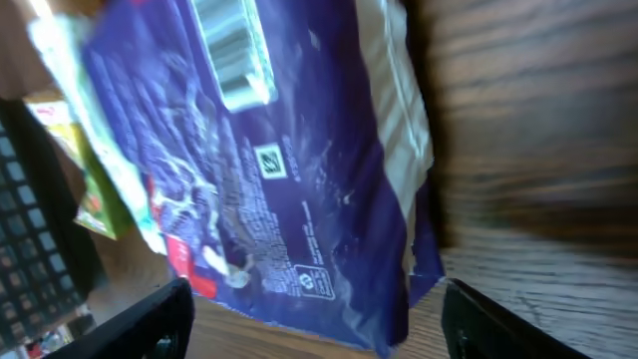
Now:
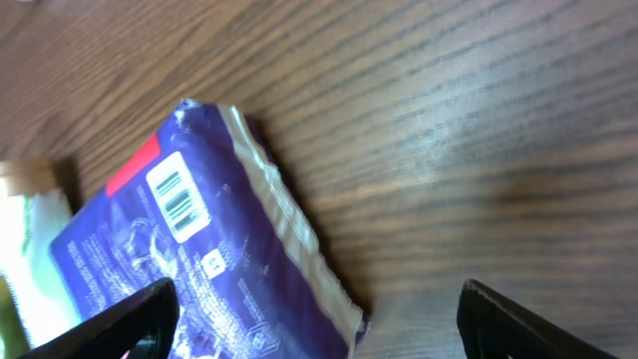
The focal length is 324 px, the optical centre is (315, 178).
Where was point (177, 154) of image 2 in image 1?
out of view
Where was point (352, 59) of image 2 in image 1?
out of view
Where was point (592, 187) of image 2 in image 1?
out of view
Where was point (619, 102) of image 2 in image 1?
out of view
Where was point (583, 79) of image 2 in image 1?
out of view
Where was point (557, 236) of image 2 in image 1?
out of view
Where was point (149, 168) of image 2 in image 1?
out of view
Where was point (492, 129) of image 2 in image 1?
out of view
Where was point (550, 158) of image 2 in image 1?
out of view
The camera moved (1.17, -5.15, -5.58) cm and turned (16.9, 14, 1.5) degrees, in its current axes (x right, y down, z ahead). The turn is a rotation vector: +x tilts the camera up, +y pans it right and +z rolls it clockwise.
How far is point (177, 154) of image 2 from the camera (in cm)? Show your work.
In image 1: out of view, so can't triangulate
Estimated depth ~ 13.2 cm
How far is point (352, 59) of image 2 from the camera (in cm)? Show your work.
In image 1: out of view, so can't triangulate
Estimated depth ~ 15.6 cm
